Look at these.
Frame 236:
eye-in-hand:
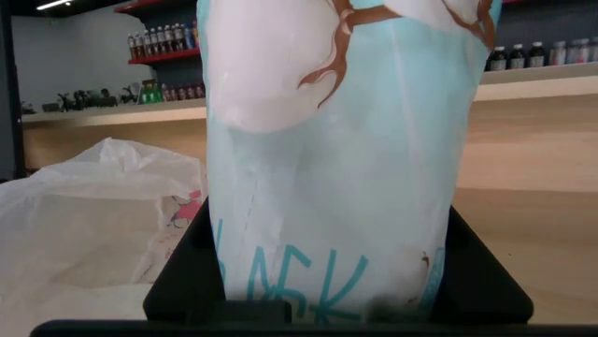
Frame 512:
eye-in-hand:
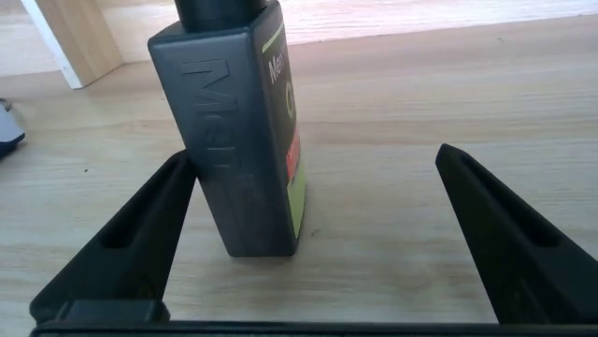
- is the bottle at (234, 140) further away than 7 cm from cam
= Yes
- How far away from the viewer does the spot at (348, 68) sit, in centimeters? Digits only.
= 34.0
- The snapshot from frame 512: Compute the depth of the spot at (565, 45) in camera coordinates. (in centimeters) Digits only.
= 31.8
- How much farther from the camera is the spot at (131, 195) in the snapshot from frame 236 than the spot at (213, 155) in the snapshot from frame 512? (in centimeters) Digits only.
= 33.0
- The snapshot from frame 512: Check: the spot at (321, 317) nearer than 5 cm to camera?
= No
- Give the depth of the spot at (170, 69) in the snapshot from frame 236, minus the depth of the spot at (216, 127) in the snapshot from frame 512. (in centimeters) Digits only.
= 225.4
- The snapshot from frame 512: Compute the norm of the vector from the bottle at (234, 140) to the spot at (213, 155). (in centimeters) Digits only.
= 1.1
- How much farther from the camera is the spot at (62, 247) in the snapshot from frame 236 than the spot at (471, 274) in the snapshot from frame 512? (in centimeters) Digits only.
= 28.2
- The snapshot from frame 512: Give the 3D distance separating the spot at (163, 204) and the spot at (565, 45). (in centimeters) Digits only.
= 42.0
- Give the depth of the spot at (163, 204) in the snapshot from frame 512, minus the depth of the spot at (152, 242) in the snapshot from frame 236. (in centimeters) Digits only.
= -36.4
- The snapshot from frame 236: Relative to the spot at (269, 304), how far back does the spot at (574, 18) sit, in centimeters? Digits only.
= 139.6
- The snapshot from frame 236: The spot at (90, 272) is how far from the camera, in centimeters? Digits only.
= 40.4
